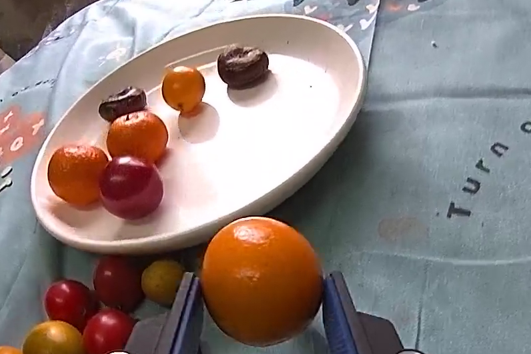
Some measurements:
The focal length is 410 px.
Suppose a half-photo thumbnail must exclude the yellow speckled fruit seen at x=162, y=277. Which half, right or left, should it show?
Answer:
right
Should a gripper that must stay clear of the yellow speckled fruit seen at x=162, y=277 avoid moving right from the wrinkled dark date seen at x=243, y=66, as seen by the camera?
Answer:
no
